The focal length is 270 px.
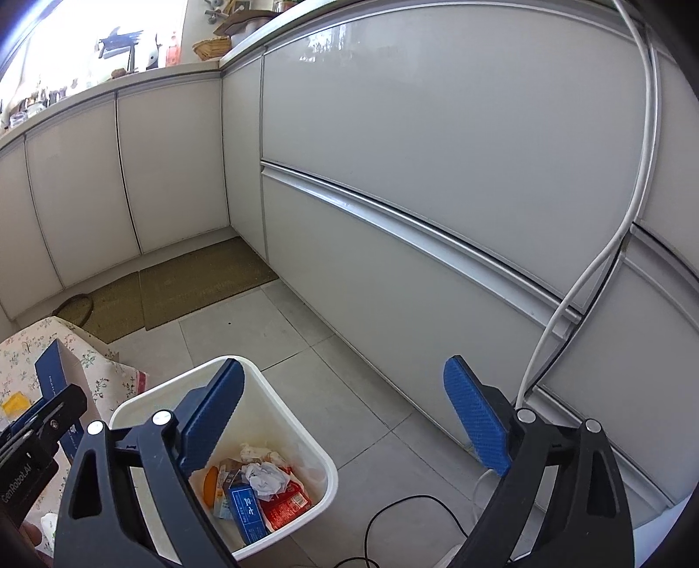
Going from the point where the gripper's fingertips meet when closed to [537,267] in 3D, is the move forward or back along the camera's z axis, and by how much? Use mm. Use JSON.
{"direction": "forward", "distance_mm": 92}

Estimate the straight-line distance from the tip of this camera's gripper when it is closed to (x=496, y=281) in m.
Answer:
0.22

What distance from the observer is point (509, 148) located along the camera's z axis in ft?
0.66

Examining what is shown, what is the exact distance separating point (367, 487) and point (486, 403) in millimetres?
472

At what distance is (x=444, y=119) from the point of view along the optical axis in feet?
0.79

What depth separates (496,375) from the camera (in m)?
0.30

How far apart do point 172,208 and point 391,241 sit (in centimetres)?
89.7

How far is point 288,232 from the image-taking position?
2.089 ft

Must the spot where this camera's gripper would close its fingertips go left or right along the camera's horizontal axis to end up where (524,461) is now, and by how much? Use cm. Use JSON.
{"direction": "right", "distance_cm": 4.5}

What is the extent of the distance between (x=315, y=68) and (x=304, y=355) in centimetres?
63.7

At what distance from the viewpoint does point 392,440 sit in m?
0.49

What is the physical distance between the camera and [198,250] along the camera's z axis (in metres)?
1.03

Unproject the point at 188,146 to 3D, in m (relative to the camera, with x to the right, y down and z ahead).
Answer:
(-0.567, -0.520, 0.762)

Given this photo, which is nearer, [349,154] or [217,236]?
[349,154]

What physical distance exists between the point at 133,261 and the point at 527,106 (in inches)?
48.44

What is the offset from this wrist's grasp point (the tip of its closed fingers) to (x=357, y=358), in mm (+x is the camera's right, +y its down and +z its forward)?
(33, 138, 531)

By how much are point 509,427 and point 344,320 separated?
509 millimetres

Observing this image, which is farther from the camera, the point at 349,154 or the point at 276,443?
the point at 276,443

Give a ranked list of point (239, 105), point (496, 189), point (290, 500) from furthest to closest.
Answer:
1. point (239, 105)
2. point (290, 500)
3. point (496, 189)

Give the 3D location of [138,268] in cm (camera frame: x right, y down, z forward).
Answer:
(-84.5, -8.7, 86.9)

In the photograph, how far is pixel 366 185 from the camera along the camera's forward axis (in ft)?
1.24

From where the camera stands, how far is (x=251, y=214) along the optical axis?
79.9cm

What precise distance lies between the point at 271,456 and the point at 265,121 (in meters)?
0.73

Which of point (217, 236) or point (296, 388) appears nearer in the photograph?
point (296, 388)

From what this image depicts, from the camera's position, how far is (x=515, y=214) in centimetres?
22.4

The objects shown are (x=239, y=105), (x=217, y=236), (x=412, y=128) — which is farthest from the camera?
(x=217, y=236)

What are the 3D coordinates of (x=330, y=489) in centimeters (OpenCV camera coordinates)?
(-1.2, 18.7, 20.0)
